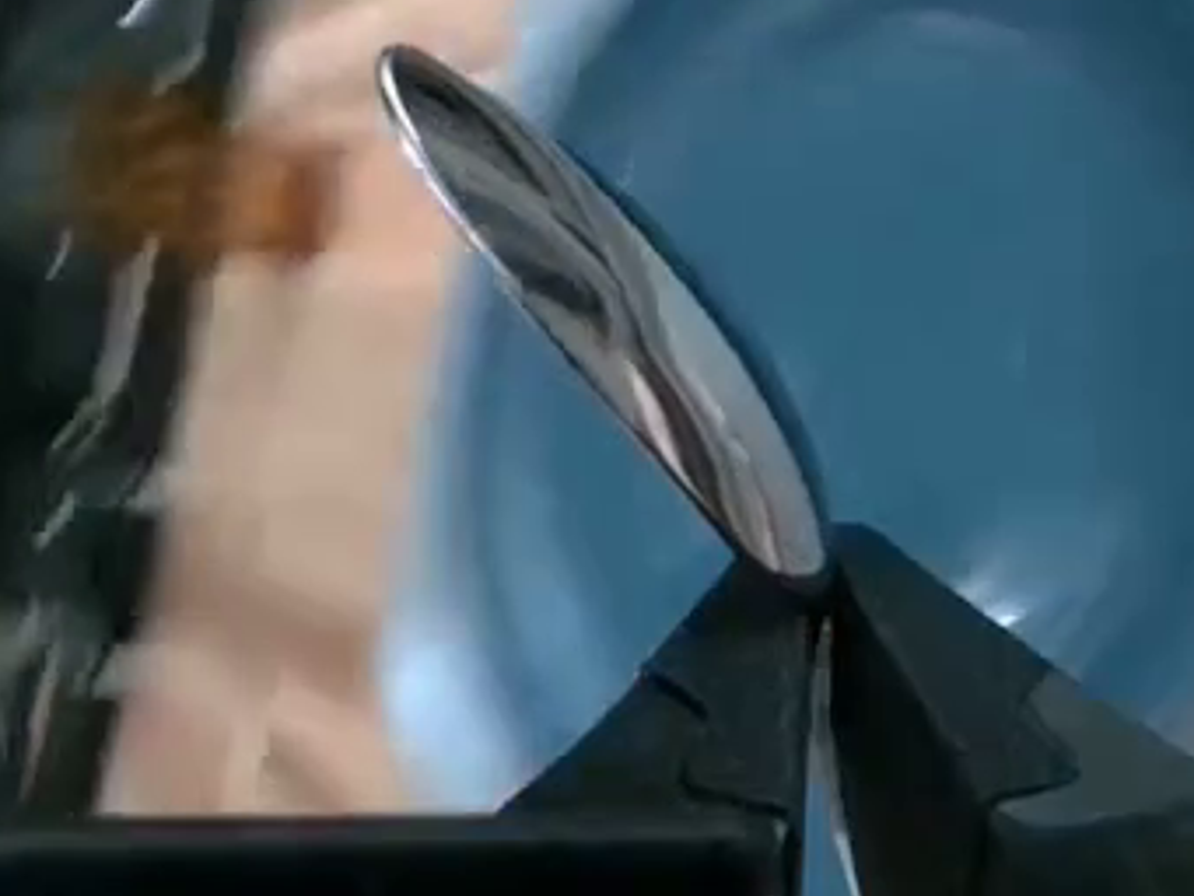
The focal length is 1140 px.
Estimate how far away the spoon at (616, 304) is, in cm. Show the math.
Actual size ≈ 1.3 cm
Edges: (562, 349), (667, 262)
Size in pixels = √((667 − 562)² + (349 − 262)²) = 136 px
Depth = focal length × actual size / size in pixels = 1140 × 1.3 / 136 = 10.9 cm
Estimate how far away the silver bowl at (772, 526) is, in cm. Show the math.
Actual size ≈ 1.3 cm
Edges: (560, 351), (668, 261)
Size in pixels = √((668 − 560)² + (351 − 261)²) = 141 px
Depth = focal length × actual size / size in pixels = 1140 × 1.3 / 141 = 10.5 cm
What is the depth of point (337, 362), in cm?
51.1
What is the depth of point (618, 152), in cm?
35.4
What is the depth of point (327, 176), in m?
0.560
